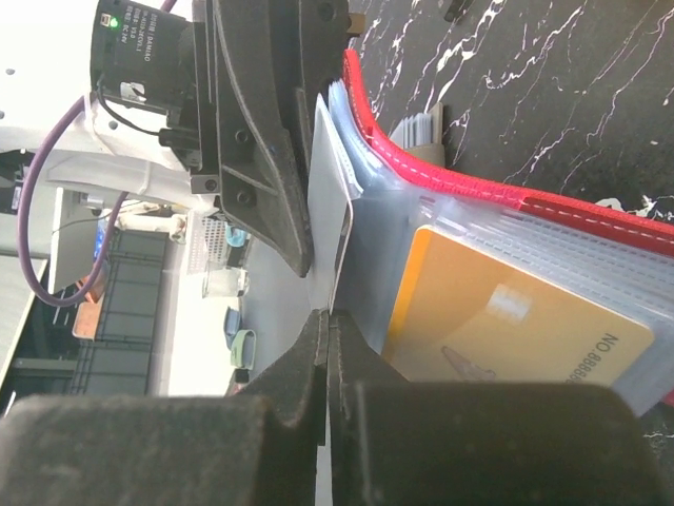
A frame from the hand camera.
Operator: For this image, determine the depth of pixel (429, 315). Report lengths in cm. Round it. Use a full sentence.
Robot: The camera is separated from pixel (429, 315) by 12 cm.
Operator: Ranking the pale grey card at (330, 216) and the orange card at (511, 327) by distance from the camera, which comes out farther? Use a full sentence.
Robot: Of the pale grey card at (330, 216) and the orange card at (511, 327), the one sitting further away is the pale grey card.
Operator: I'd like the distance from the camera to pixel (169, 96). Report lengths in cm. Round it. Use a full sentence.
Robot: Looking through the camera, pixel (169, 96) is about 27 cm away.
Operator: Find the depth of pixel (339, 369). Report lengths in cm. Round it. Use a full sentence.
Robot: The camera sees pixel (339, 369) at a depth of 9 cm.
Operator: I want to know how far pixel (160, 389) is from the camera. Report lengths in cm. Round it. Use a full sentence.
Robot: From the look of it, pixel (160, 389) is 235 cm from the camera.
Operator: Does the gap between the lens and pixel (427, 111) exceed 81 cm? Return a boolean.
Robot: False
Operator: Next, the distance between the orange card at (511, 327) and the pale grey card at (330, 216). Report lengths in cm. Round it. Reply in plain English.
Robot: Straight-line distance, the orange card at (511, 327) to the pale grey card at (330, 216): 6 cm.
